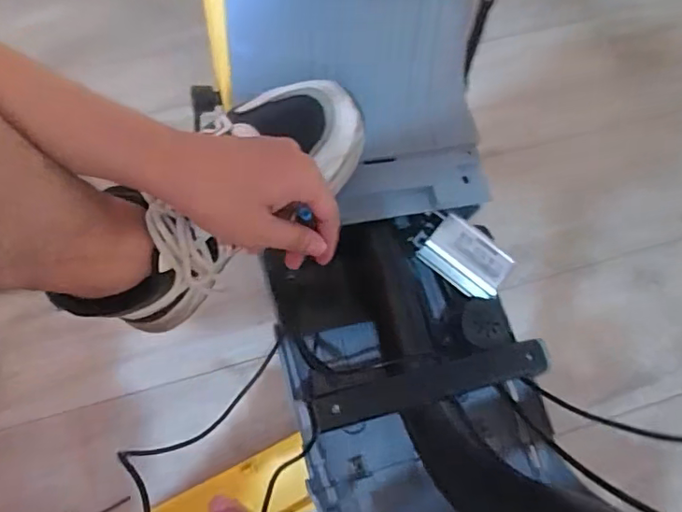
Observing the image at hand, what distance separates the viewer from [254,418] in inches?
27.42

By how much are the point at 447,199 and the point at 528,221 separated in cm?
29.7

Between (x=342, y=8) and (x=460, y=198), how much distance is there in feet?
0.669

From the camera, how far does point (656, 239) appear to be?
31.09 inches

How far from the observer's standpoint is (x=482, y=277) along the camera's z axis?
0.526 meters

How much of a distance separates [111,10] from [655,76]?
0.848 m

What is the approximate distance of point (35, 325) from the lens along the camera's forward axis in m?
0.697

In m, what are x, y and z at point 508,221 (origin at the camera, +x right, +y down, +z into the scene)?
(0.234, -0.048, 0.765)

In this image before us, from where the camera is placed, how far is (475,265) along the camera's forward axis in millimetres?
528

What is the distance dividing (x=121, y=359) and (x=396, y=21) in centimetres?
52.0

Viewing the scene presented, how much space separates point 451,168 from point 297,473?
1.298 ft

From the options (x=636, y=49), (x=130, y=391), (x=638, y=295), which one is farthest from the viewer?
(x=636, y=49)

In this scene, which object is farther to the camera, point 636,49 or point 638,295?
point 636,49

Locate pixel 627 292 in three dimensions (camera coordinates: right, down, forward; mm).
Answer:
(398, 51, 761)

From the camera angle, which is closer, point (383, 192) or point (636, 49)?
point (383, 192)

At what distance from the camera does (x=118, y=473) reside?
0.661 metres

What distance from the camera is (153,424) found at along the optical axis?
0.681 metres

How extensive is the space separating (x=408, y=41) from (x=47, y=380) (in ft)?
1.926

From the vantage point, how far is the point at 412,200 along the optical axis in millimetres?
512

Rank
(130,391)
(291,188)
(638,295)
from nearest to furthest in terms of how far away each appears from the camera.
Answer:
(291,188), (130,391), (638,295)

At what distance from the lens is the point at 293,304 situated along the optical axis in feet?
1.702

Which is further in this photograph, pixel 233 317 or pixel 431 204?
pixel 233 317

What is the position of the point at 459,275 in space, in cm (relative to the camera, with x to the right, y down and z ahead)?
(11.5, 1.9, 53.1)
